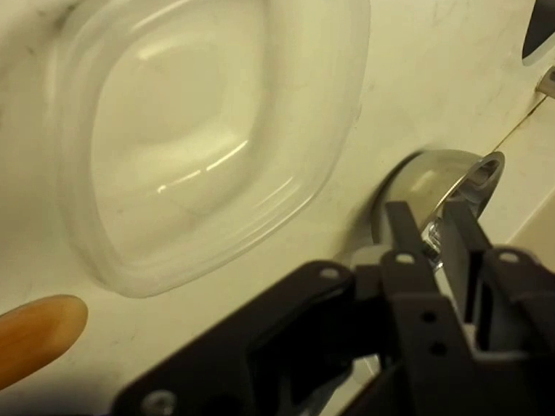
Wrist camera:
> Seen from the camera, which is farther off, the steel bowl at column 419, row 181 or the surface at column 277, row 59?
the steel bowl at column 419, row 181
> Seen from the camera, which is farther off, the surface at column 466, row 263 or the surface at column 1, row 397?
the surface at column 1, row 397
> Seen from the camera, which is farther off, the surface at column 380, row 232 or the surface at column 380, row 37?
the surface at column 380, row 232
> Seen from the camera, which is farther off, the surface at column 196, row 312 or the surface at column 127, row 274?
the surface at column 196, row 312
